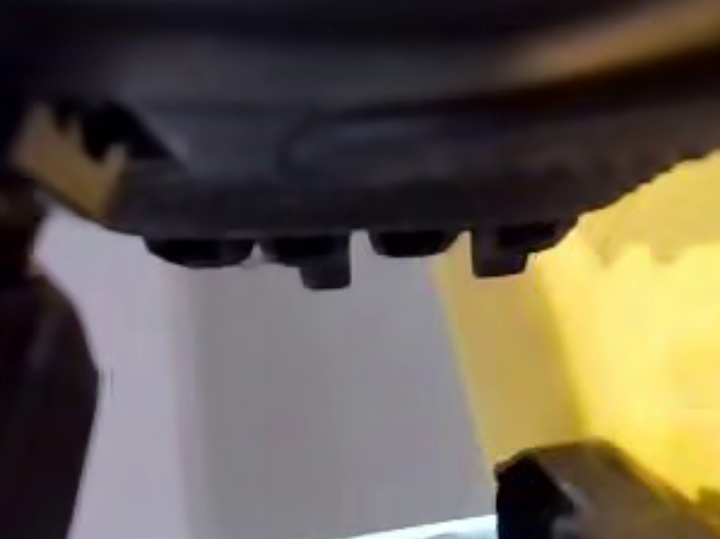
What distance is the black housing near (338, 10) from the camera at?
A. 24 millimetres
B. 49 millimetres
B
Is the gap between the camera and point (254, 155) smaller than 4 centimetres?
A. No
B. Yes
A
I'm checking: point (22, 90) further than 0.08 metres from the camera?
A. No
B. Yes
A
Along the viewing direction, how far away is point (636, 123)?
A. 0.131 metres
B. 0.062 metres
B
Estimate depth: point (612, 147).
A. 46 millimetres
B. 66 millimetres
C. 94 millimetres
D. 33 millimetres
B
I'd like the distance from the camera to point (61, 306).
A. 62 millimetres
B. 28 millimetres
A
